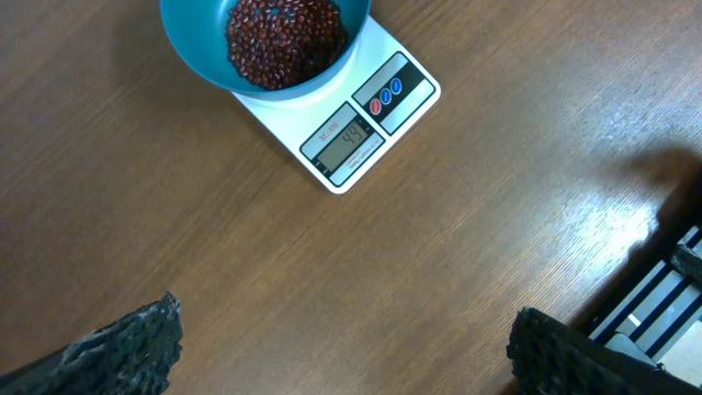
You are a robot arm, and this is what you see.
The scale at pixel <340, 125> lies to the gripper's left.
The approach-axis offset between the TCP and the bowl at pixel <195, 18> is 274 mm.
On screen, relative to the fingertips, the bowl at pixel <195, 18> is higher.
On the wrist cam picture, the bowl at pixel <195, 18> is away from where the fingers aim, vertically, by 78 mm up.
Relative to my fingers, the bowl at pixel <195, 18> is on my left.
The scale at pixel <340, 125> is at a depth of 351 mm.
